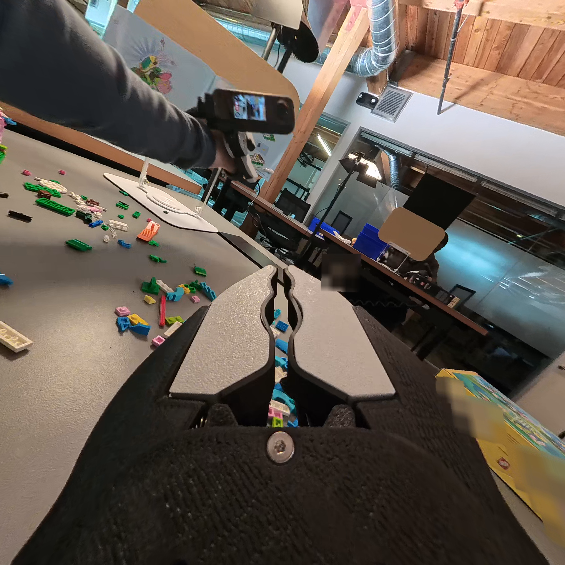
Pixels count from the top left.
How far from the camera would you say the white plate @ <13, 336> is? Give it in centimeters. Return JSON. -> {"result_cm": 13.9}
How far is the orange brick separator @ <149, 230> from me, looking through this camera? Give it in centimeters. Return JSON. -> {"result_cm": 36.8}
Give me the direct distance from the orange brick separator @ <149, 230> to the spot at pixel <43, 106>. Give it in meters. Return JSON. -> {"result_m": 0.189}
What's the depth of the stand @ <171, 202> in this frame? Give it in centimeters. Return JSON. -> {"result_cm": 56.6}
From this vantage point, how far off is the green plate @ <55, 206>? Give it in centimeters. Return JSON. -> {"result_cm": 28.8}
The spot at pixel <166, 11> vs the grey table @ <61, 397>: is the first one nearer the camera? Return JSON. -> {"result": false}
